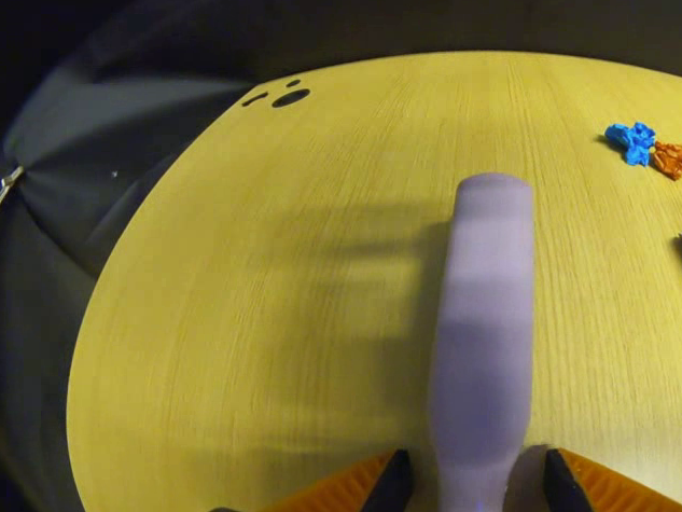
<question>Depth to point <592, 484>, please.</question>
<answer>6.6cm.</answer>
<question>How far is point <573, 174> from where the picture was taken?</question>
<answer>19.1cm.</answer>
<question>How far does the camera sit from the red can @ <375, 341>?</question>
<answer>No red can visible.</answer>
<question>Tell me how far into the scene the yellow wooden table @ <267, 319> sits, measured from the camera.</question>
<answer>19.7cm.</answer>
